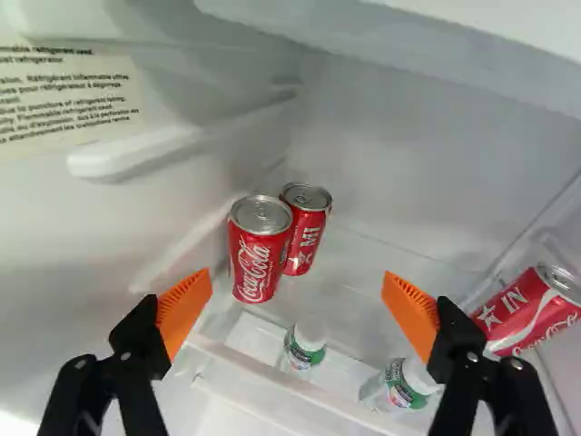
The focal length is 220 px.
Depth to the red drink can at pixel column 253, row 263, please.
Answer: 190mm
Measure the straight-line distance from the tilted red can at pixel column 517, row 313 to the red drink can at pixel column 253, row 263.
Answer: 262mm
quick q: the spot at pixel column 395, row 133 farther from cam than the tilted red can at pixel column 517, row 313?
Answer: Yes
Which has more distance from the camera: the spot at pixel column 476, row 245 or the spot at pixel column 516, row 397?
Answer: The spot at pixel column 476, row 245
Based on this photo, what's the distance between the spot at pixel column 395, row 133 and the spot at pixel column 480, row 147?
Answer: 106mm
